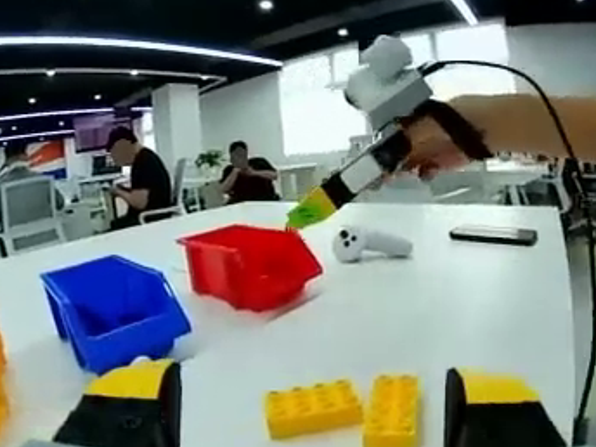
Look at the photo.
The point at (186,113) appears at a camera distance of 5.7 m.
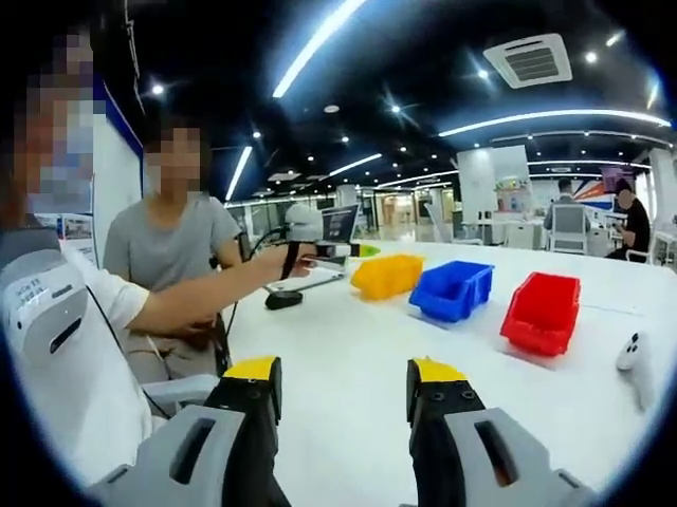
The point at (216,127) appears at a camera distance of 2.7 m.
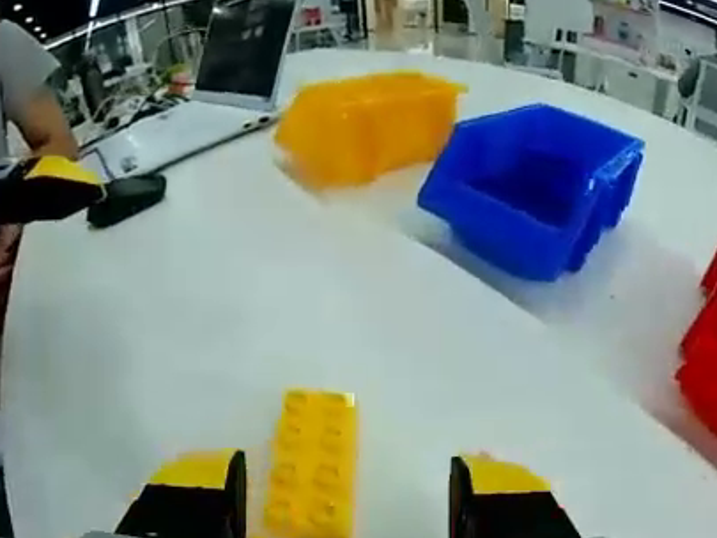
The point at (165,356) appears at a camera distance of 0.2 m.
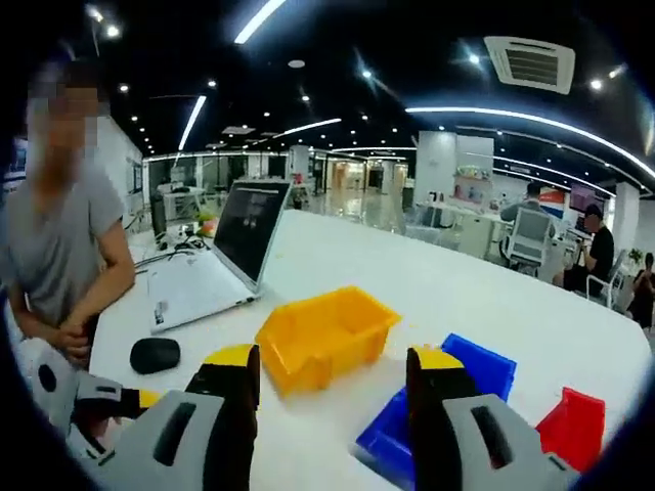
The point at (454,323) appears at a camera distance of 0.4 m.
